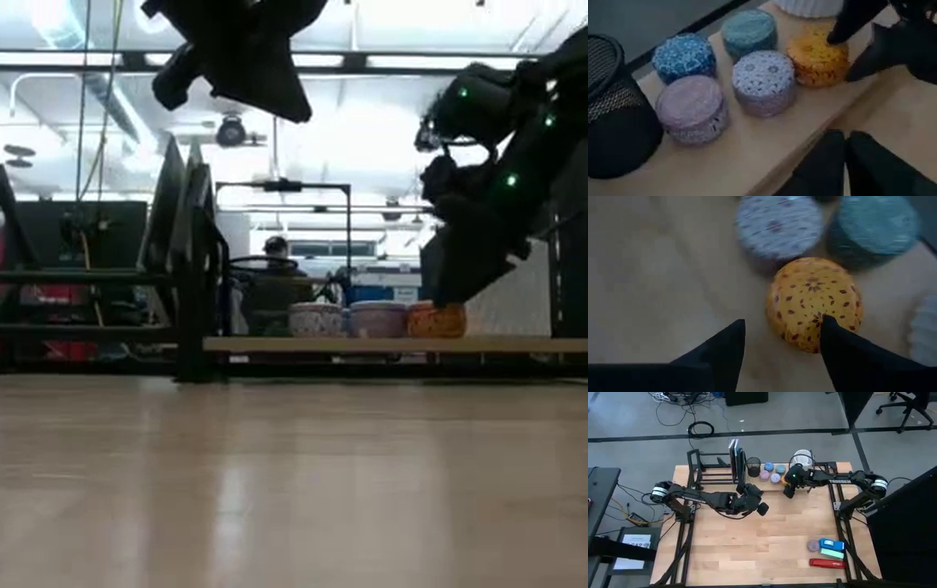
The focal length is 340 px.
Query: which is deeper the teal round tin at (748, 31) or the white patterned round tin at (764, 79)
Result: The teal round tin
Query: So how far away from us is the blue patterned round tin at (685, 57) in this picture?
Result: 0.364 metres
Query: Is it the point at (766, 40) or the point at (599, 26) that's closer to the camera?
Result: The point at (766, 40)
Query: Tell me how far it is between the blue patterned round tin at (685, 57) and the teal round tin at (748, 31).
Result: 0.074 metres
